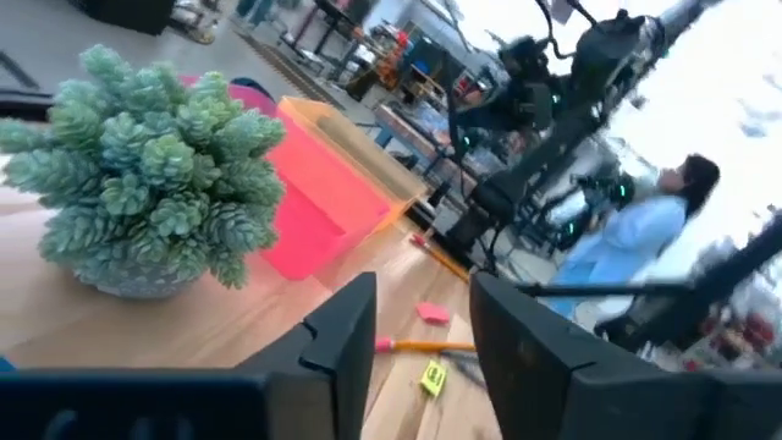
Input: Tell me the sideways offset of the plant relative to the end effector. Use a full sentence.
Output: The lateral shift required before the jaws line up with the plant is 4.8 inches left.
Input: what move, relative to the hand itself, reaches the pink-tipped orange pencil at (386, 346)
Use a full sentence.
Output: I can touch the pink-tipped orange pencil at (386, 346) with my fingertips by moving 0.7 inches left, 7.4 inches down and 8.8 inches forward.
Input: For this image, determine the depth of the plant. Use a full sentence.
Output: The plant has a depth from the camera of 7.0 inches.
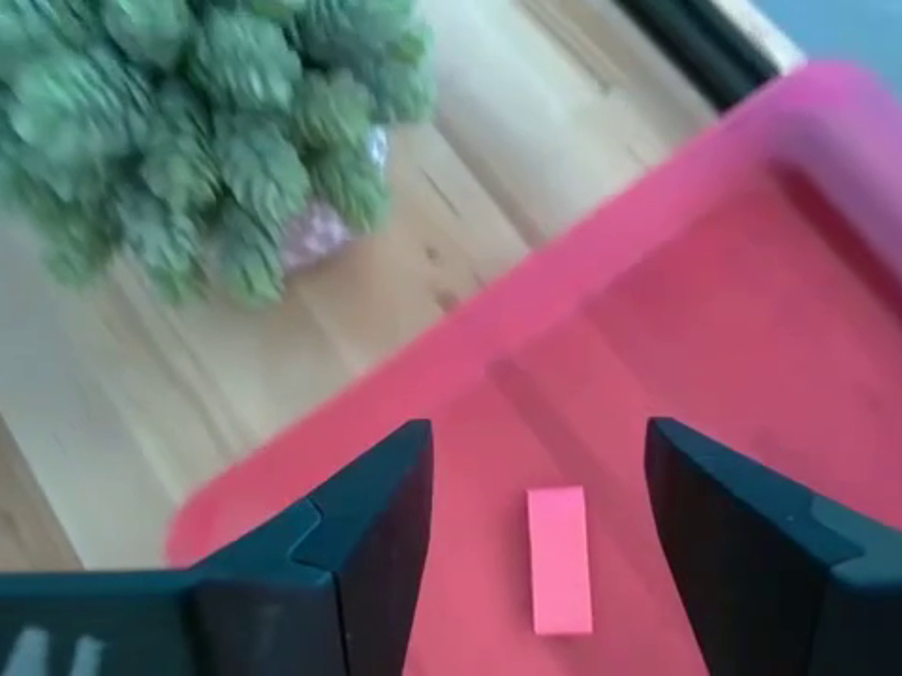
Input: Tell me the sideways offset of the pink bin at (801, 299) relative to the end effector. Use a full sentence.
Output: The lateral shift required before the jaws line up with the pink bin is 4.5 inches right.
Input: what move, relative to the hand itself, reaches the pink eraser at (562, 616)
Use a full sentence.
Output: I can touch the pink eraser with my fingertips by moving 0.7 inches right, 4.6 inches down and 3.0 inches forward.
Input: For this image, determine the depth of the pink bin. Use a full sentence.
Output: The pink bin has a depth from the camera of 9.5 inches.
